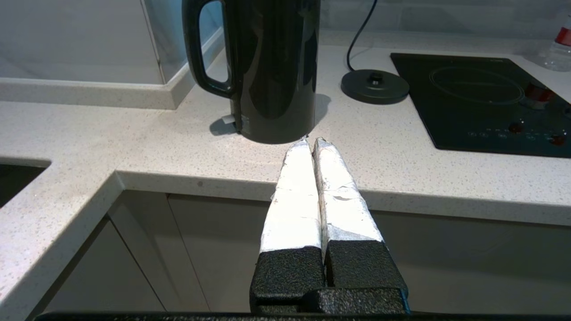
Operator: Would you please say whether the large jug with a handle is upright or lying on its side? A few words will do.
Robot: Standing upright
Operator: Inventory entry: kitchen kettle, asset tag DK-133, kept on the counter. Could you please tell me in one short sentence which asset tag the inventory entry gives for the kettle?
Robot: The asset tag for the kettle is DK-133.
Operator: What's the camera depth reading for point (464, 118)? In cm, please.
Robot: 50.9
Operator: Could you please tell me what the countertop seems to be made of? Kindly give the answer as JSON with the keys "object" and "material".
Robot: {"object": "countertop", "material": "stone or engineered stone"}
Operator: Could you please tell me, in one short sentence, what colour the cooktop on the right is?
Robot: The cooktop is black.
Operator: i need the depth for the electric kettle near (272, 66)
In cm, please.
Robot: 36.6
